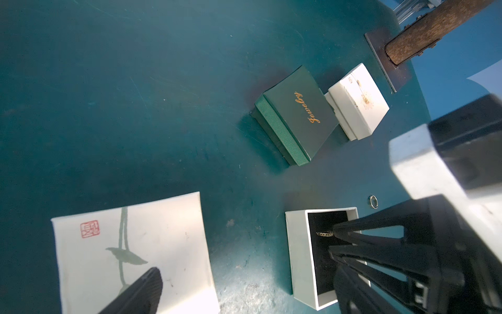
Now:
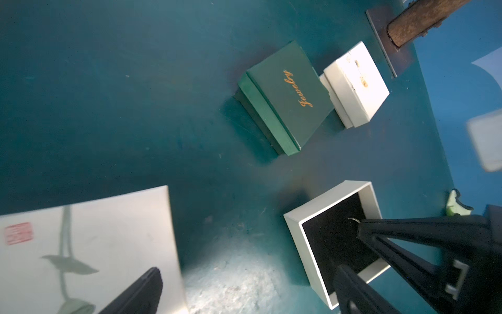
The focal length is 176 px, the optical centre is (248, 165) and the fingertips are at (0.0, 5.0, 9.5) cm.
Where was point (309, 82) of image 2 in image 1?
[317, 102]
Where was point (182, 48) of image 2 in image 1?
[206, 74]
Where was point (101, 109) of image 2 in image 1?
[144, 128]
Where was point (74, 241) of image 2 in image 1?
[129, 236]
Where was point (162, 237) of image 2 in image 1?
[196, 236]
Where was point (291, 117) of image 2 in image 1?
[301, 132]
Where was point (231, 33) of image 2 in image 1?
[247, 60]
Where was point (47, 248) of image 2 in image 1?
[110, 242]
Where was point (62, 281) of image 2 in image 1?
[121, 270]
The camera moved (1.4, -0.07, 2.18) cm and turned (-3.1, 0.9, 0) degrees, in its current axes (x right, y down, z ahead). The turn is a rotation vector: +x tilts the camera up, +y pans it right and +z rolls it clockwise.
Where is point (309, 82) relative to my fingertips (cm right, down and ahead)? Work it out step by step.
In image 1: (317, 102)
Lens distortion: small
Without the rotation = (317, 102) rotated by (3.1, -0.9, 0) degrees = (315, 91)
Parallax in y = 91 - 82 = 9 px, too small to triangulate
Depth by eye: about 18.7 cm
Right of the camera: about 6.5 cm
Down from the camera: about -8.3 cm
From the fingertips = (right, down, depth) - fingertips = (6.5, -8.3, 18.7) - (0.0, 5.0, 9.5) = (6.5, -13.3, 9.2) cm
Would closing now pinch that exact spot? no
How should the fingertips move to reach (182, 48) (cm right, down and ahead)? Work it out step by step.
In image 1: (206, 74)
Lens distortion: small
Without the rotation = (206, 74) rotated by (3.1, -0.9, 0) degrees = (202, 61)
Parallax in x = 202 - 182 = 20 px
Pixels from centre = 202 - 248 = -46 px
Depth = (focal length * move right - pixels from centre * move ahead) / parallax = (176 * 1.4 - (-46) * 2.18) / 20 = (246.4 - (-100.28)) / 20 = 346.68 / 20 = 17.3 cm
Right of the camera: about -6.6 cm
Down from the camera: about -10.8 cm
From the fingertips = (right, down, depth) - fingertips = (-6.6, -10.8, 17.3) - (0.0, 5.0, 9.5) = (-6.6, -15.8, 7.8) cm
Would closing now pinch that exact spot? no
